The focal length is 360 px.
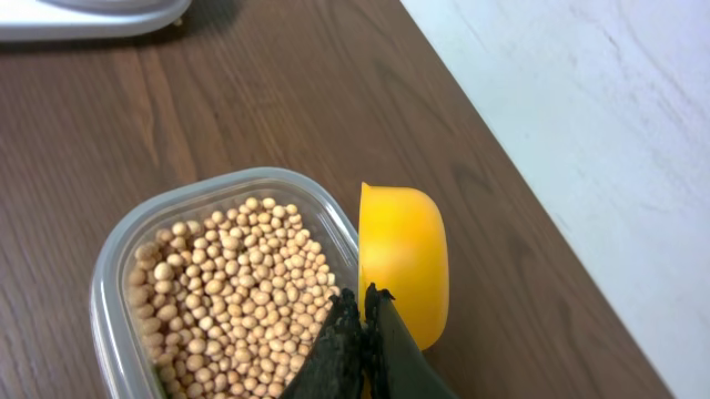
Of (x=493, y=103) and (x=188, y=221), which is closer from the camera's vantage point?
(x=188, y=221)

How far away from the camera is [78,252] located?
195mm

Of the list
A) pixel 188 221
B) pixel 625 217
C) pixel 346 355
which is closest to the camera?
pixel 346 355

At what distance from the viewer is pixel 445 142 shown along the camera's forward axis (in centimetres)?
37.7

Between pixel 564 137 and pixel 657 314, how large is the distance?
0.196 meters

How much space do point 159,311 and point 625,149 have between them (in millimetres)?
392

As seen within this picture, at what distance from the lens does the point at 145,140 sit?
0.780 ft

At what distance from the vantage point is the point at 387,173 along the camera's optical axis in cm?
32.2

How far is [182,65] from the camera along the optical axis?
0.275 metres

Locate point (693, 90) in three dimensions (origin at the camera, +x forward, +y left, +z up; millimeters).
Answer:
(285, -273, 85)

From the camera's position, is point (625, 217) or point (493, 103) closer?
point (625, 217)

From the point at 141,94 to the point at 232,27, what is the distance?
0.110m

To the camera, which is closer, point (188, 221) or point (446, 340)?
point (188, 221)

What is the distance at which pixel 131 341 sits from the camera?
131mm

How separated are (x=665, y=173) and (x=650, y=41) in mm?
113

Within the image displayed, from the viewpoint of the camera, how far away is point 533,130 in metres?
0.388

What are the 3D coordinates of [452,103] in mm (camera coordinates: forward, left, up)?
(413, -116, 108)

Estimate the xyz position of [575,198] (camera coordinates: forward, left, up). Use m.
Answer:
(0.377, -0.236, -0.002)

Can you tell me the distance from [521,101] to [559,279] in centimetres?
19.2

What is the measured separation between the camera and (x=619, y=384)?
343 mm

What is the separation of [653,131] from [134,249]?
397mm

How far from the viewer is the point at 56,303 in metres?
0.182

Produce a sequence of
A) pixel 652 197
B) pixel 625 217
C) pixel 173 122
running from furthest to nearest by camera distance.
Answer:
pixel 625 217, pixel 652 197, pixel 173 122
